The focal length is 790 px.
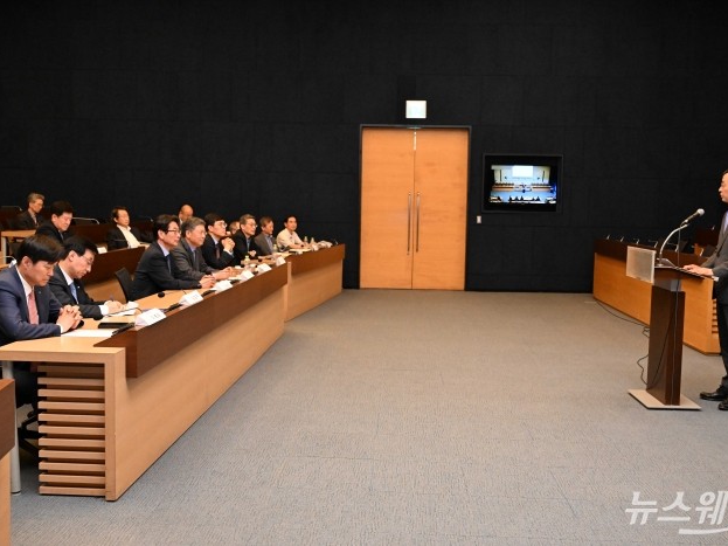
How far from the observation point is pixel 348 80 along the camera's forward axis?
12.1 meters

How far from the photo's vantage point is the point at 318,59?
12073 mm

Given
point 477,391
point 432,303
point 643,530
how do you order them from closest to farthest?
point 643,530 → point 477,391 → point 432,303

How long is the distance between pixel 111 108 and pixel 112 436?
9540 mm

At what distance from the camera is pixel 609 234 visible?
12166 mm

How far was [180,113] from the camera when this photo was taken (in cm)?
1210

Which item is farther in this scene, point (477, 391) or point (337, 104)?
point (337, 104)

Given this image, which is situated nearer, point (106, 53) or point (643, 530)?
point (643, 530)

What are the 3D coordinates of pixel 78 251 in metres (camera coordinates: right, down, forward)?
(-1.70, -0.13, 4.74)

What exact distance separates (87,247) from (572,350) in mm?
4637

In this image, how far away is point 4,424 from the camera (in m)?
2.53

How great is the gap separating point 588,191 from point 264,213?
497cm

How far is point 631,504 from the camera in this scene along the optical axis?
3683mm

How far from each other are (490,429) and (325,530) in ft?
5.86

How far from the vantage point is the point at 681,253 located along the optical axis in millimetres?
8714

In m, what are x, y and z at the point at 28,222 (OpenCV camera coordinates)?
(-4.05, -0.61, 9.59)

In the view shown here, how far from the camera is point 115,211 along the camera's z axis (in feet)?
30.9

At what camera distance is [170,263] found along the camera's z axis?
6.40 meters

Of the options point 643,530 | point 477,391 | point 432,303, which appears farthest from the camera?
point 432,303

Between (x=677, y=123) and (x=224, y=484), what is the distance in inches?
408

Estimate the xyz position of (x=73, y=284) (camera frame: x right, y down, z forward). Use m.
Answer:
(-1.78, 0.07, 4.87)

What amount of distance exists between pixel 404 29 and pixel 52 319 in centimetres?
899

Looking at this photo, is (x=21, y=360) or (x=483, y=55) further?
(x=483, y=55)
